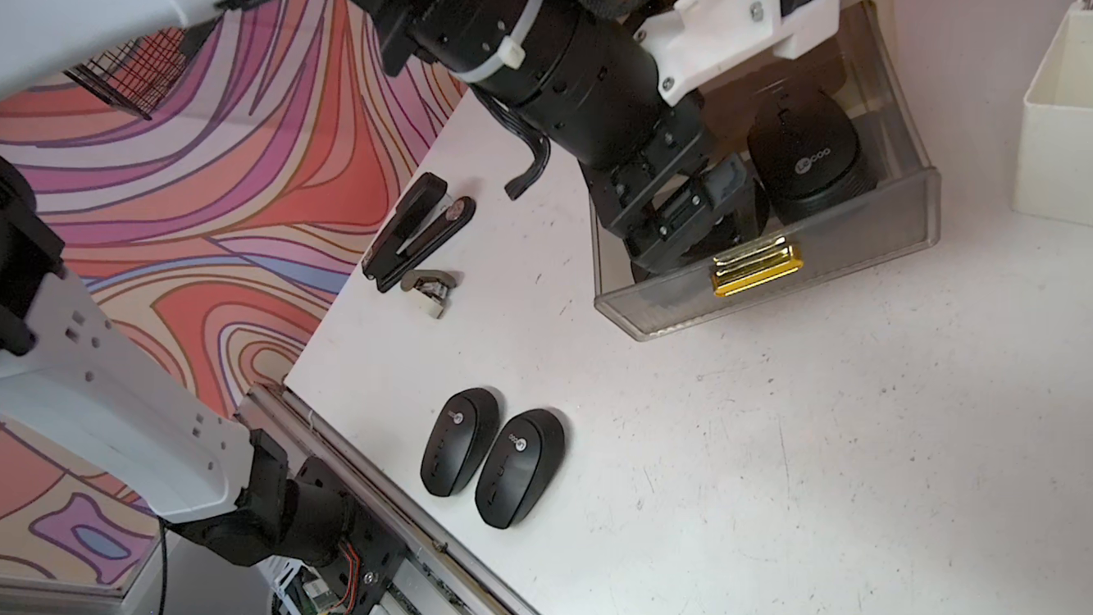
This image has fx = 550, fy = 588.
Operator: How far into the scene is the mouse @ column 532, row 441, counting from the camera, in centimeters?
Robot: 44.8 centimeters.
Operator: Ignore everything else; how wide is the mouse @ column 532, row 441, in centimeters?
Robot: 5.6 centimeters.
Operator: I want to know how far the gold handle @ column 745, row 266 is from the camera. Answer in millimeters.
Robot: 331 millimeters.
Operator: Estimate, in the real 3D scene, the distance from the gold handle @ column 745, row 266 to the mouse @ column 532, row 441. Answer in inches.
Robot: 8.7 inches.
